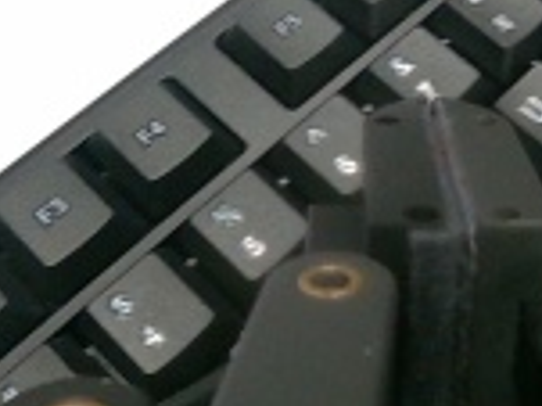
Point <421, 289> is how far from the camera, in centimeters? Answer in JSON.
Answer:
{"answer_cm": 8}
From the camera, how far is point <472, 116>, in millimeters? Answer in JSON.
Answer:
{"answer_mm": 100}
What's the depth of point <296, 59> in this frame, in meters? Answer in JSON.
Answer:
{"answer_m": 0.13}
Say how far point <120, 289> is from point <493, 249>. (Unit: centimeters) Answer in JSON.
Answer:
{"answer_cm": 6}
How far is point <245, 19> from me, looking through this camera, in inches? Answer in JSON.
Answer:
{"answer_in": 5}
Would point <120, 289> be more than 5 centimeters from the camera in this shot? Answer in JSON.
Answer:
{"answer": true}
